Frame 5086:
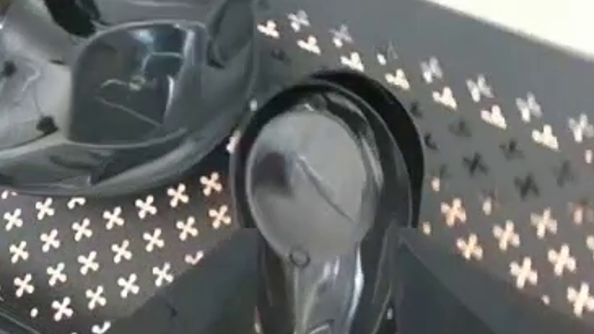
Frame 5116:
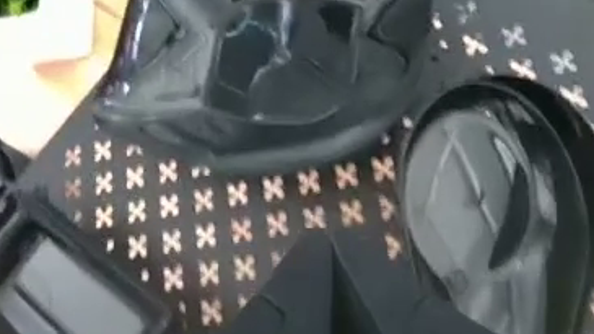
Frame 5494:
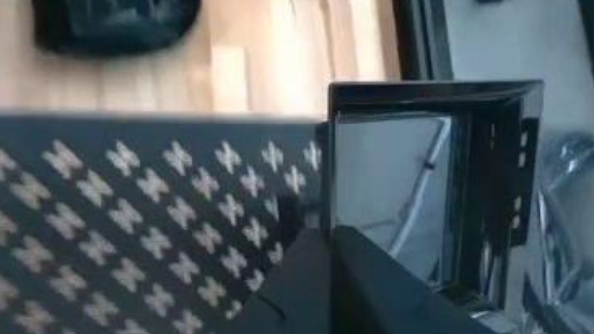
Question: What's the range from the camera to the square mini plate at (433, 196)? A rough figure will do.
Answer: The square mini plate at (433, 196) sits about 14cm away.

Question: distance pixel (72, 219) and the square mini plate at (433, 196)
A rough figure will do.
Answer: Just about 10cm.

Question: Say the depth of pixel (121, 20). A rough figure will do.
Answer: 26cm.

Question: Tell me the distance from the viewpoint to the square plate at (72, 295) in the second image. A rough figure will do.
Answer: About 15cm.

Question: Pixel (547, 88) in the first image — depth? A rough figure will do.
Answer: That's 17cm.

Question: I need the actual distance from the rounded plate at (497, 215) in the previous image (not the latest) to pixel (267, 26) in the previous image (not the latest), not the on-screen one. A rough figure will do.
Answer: 8cm

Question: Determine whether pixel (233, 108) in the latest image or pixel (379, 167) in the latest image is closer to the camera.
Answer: Pixel (379, 167) in the latest image is nearer.

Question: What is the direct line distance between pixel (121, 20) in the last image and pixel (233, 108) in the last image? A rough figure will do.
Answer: About 9cm apart.

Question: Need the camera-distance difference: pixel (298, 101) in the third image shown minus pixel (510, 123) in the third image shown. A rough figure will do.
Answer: 21cm farther.

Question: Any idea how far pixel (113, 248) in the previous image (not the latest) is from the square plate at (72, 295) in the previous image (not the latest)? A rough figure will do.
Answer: 2cm

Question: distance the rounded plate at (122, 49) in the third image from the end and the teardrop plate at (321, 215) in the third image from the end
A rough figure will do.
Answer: My estimate is 8cm.

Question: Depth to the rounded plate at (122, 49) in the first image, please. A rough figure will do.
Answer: Roughly 16cm.

